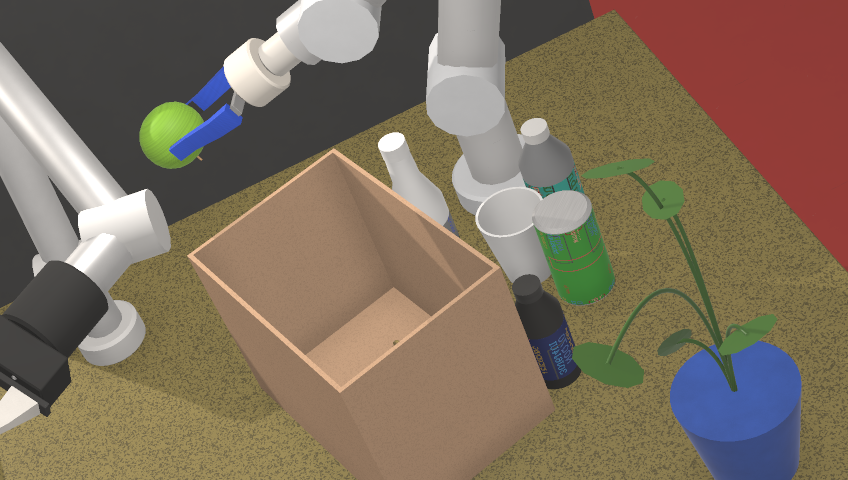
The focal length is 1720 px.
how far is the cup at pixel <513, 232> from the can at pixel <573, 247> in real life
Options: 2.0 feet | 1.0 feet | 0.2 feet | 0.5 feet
0.5 feet
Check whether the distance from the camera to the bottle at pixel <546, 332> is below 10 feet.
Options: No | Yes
Yes
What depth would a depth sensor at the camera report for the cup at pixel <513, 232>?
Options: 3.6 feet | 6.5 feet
6.5 feet
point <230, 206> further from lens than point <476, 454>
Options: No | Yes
Yes
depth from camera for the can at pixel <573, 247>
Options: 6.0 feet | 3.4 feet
6.0 feet
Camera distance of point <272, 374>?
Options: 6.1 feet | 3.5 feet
6.1 feet
